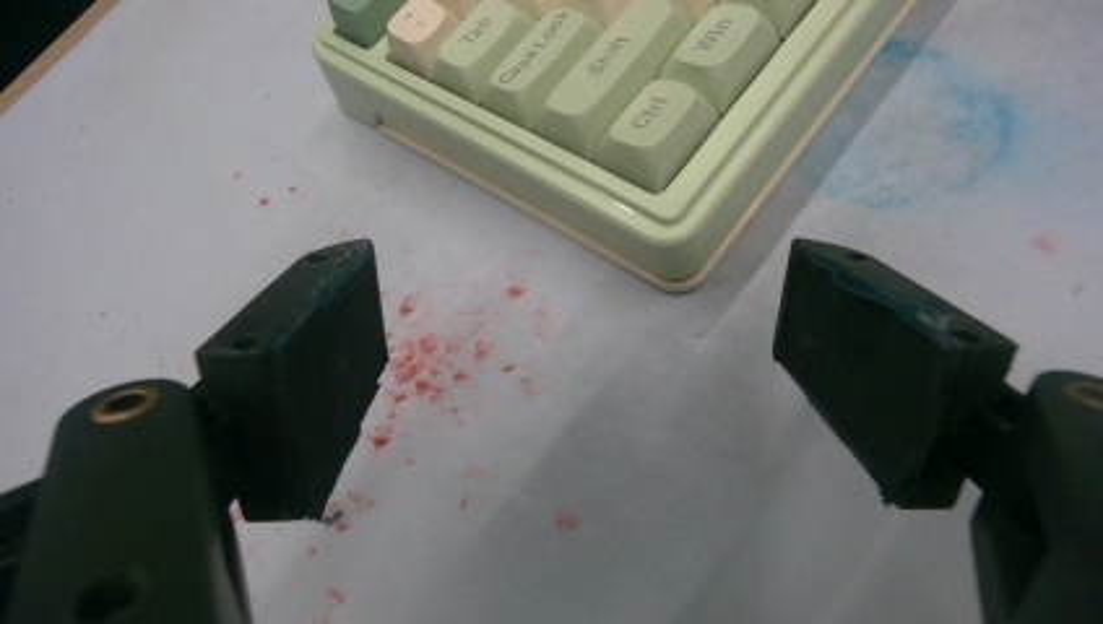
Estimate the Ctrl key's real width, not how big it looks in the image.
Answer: around 0.022m
